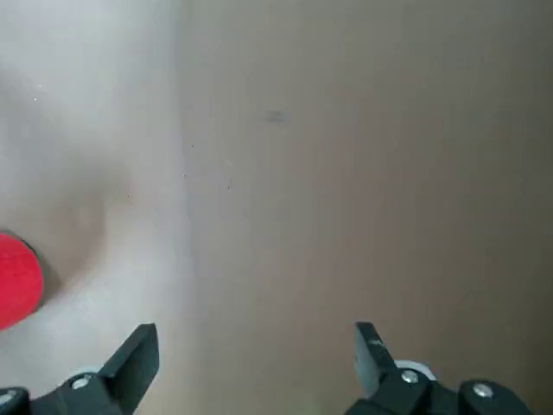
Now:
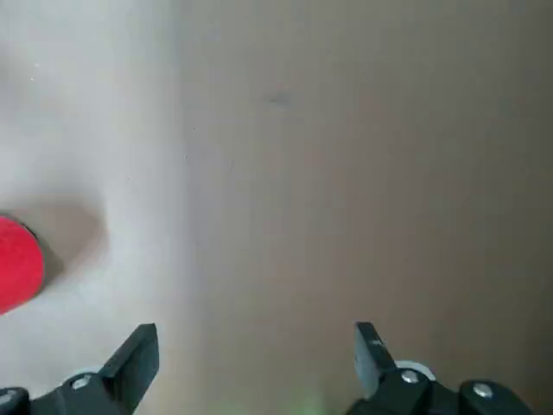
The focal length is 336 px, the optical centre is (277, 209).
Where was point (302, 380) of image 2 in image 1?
[302, 389]
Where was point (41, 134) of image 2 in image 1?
[40, 151]
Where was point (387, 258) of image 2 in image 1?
[382, 265]
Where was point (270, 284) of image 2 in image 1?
[268, 294]
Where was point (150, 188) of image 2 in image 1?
[148, 201]
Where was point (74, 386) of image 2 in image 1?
on the gripper
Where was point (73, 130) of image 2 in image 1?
[71, 147]
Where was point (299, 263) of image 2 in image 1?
[296, 272]
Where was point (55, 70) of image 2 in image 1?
[55, 89]
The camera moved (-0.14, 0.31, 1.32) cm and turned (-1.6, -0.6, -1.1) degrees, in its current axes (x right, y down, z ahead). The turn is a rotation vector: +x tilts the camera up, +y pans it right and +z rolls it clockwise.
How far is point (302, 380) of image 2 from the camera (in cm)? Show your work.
Same point in image 1: (302, 389)
Lens distortion: small
With the camera's turn undone = (302, 389) rotated by (1.6, 0.6, 1.1) degrees = (302, 378)
Shift in y = 378 − 380 = -2 px, too small to triangulate
Depth ≈ 67.5 cm
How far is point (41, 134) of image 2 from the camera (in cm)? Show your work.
Same point in image 1: (40, 151)
Lens distortion: small
With the camera's turn undone = (40, 151) rotated by (1.6, 0.6, 1.1) degrees = (45, 137)
Shift in x = 45 − 41 = 4 px, too small to triangulate
Depth ≈ 60.7 cm
